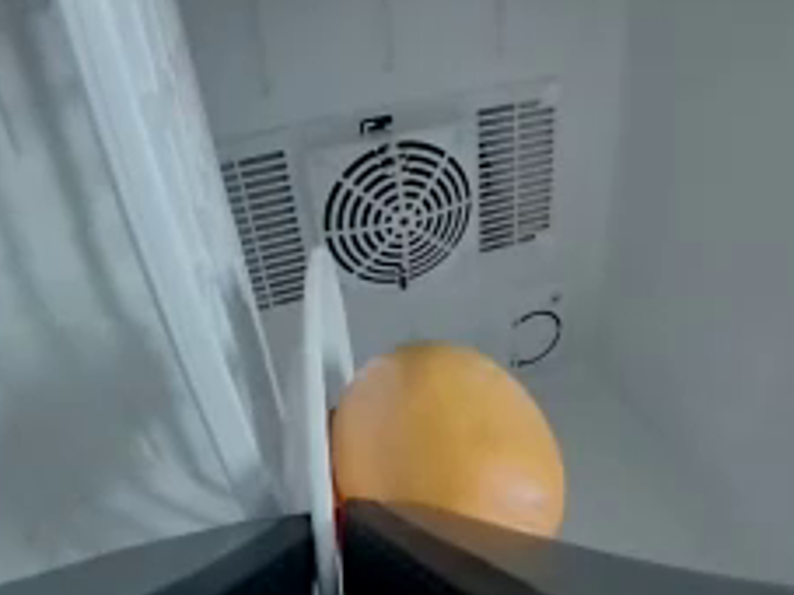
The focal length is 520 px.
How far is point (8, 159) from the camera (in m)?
0.209
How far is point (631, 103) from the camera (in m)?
0.259
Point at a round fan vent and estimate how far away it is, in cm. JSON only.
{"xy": [397, 215], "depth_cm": 26.1}
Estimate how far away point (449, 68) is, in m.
0.240
